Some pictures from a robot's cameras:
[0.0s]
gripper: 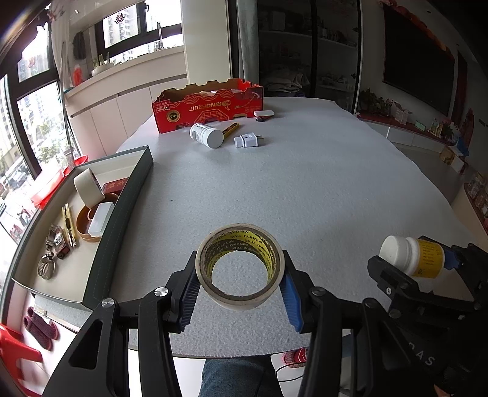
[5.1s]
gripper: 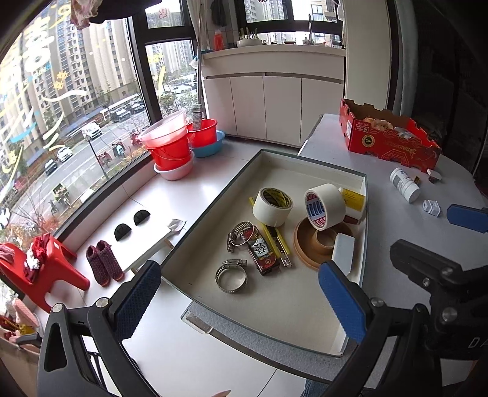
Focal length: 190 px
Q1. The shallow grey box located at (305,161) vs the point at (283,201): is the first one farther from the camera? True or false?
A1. true

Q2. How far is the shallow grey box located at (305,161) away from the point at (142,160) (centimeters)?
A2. 132.7 centimetres

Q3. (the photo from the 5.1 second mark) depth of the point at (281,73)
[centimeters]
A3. 101.2 centimetres

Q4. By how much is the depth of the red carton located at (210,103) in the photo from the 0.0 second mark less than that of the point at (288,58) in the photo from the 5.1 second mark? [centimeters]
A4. 49.1 centimetres

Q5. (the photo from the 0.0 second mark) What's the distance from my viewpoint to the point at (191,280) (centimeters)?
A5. 8.7 centimetres

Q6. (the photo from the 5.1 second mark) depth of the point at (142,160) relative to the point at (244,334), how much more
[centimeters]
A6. 111.9 centimetres

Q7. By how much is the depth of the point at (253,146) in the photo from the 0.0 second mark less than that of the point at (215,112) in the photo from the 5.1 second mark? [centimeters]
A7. 119.2 centimetres

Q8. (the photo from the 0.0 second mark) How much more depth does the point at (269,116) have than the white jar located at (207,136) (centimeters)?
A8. 12.8 centimetres

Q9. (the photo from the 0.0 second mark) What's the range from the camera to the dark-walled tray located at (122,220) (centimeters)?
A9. 20.2 centimetres

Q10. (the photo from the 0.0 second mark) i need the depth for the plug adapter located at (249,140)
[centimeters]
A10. 33.3 centimetres

